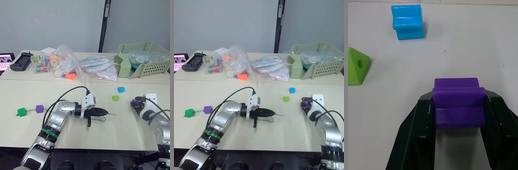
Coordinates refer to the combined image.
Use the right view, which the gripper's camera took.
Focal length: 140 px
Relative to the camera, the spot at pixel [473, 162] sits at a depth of 8.1 cm.
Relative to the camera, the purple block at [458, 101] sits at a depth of 7.8 cm.
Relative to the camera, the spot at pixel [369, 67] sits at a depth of 13.5 cm.
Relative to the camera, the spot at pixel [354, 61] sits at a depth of 11.6 cm.
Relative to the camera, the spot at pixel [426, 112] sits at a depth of 6.8 cm.
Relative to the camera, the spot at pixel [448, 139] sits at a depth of 9.0 cm.
